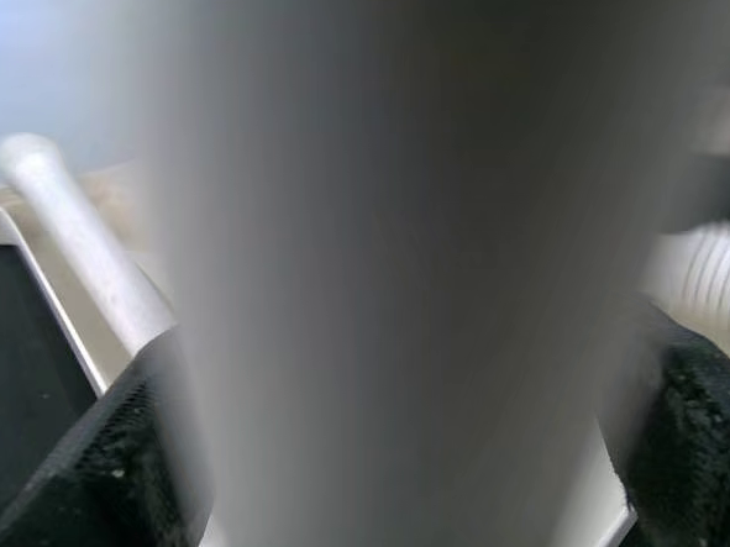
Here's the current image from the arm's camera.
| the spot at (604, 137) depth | 0.08 metres |
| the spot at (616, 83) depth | 0.08 metres |
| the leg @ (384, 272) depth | 0.07 metres |
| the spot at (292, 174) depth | 0.06 metres |
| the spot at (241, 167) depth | 0.08 metres |
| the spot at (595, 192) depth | 0.08 metres |
